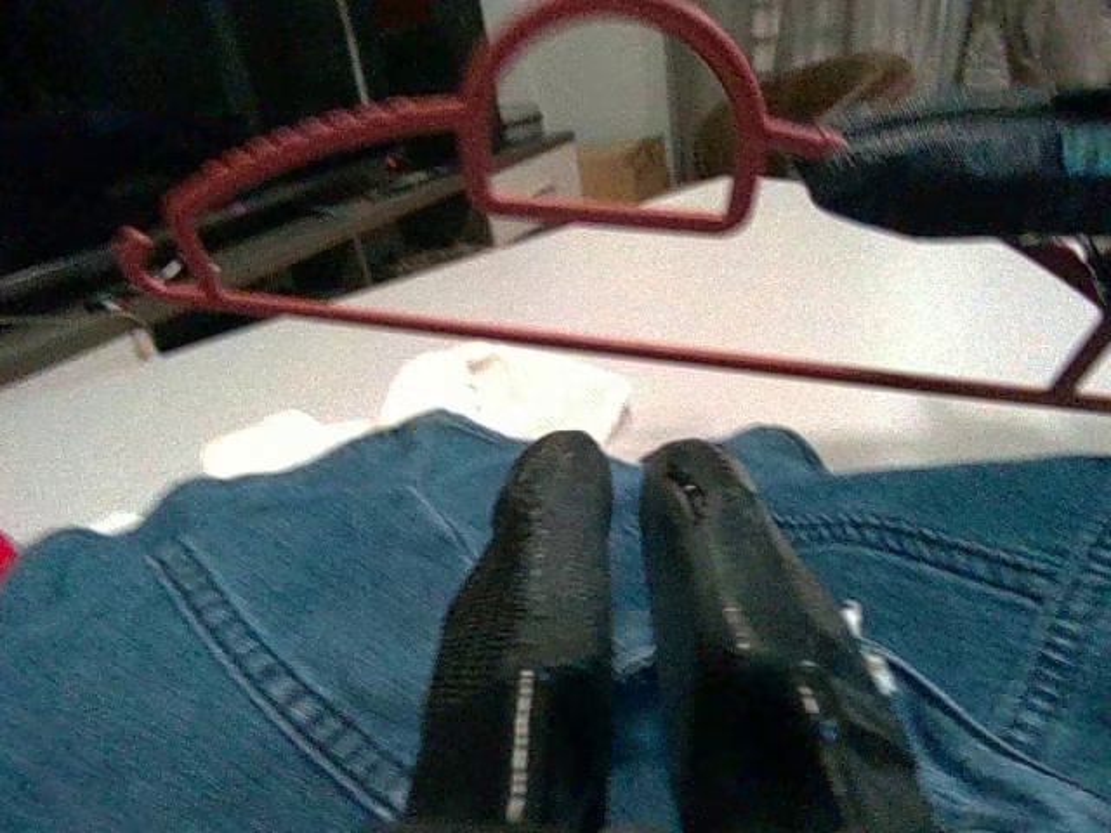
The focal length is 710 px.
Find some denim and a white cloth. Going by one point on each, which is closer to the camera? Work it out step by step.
Denim: at (217, 667), depth: about 16.0 cm
White cloth: at (526, 394), depth: about 40.5 cm
Compare the depths: 16.0 < 40.5
Answer: denim
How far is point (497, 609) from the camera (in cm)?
6.2
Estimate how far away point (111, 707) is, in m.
0.153
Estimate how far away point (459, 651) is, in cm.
6.2
